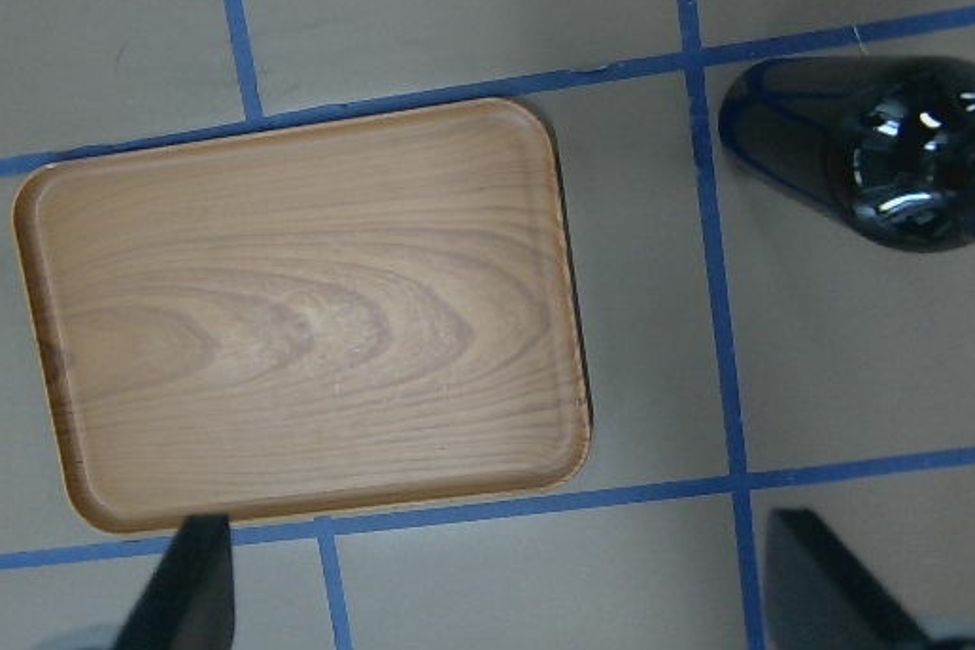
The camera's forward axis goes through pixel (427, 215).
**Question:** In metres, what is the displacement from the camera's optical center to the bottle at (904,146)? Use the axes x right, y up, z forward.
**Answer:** (0.165, 0.024, 0.303)

